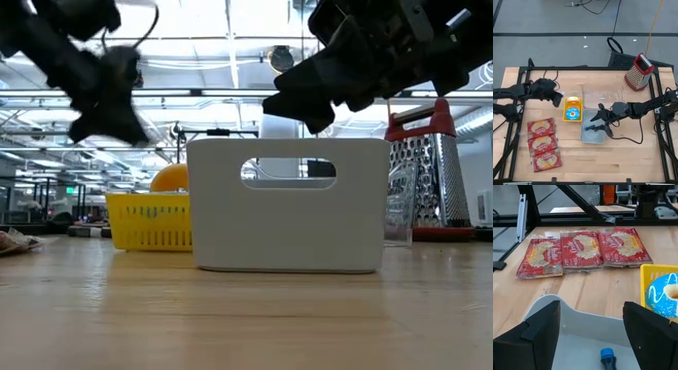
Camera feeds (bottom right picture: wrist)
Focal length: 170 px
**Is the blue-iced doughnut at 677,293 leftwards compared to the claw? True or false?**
False

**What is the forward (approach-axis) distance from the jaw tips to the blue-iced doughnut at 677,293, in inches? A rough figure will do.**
~4 inches

